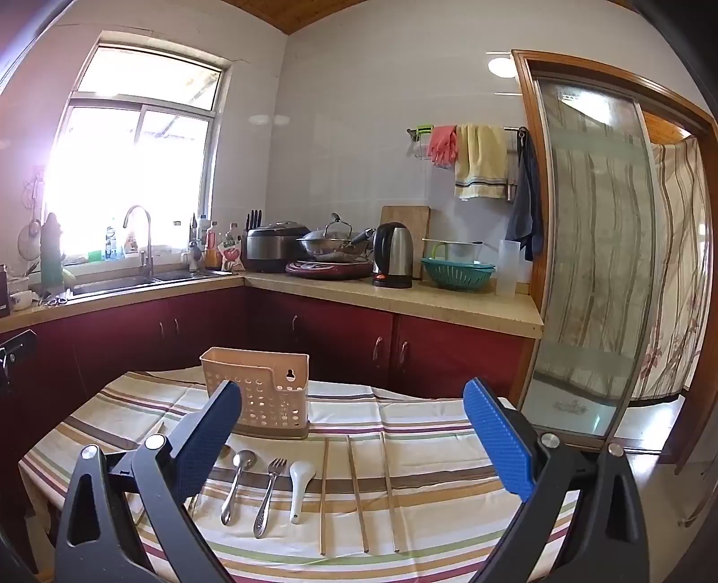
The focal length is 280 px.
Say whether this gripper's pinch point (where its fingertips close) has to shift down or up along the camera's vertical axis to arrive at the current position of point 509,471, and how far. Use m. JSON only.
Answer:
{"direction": "down", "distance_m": 0.020}

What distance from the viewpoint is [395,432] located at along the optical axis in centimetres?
47.2

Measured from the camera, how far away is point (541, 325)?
542 mm

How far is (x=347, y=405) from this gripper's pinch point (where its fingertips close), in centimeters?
46.3

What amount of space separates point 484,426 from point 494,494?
34.9cm

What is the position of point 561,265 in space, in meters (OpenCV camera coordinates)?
(1.081, -0.216, 1.094)

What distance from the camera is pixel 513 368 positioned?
0.623m

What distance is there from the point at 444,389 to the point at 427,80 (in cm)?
148.4

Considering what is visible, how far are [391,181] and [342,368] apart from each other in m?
0.954

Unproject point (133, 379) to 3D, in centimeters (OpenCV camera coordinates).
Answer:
(-56.5, 18.8, 53.0)

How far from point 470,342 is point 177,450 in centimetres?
71.8

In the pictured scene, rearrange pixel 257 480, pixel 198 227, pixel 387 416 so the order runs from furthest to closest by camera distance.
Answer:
pixel 198 227, pixel 387 416, pixel 257 480

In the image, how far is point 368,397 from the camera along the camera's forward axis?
0.601m

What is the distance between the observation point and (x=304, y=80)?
1468mm

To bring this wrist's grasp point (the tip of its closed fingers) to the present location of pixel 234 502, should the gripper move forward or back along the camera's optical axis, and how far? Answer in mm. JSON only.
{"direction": "forward", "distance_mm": 151}

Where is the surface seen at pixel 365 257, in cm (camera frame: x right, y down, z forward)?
(6.8, -22.9, 124.3)

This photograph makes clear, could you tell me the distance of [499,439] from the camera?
82 mm

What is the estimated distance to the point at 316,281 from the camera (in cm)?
103.3

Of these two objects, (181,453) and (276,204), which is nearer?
(181,453)

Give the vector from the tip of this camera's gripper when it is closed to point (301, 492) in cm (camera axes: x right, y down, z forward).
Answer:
(-6.8, 21.7, 18.2)

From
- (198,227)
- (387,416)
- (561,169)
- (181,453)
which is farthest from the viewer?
(198,227)

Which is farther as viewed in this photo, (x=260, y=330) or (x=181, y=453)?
(x=260, y=330)

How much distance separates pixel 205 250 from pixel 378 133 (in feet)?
3.758

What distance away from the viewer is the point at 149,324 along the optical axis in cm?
78.4

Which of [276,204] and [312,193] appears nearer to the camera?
[312,193]

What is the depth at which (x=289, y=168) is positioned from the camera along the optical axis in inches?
65.15

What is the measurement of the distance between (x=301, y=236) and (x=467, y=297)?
2.728 feet
